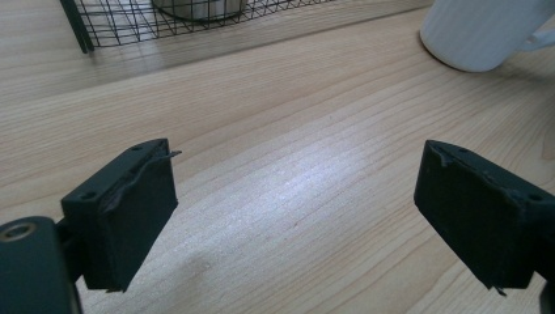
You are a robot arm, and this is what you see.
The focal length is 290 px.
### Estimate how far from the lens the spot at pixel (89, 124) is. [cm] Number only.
16.6

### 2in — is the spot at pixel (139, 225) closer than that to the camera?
No

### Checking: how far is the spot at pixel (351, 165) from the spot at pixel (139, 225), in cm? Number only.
13.7

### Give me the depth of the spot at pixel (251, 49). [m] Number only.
0.227

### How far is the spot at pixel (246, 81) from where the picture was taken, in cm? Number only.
20.7

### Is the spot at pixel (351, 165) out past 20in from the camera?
No

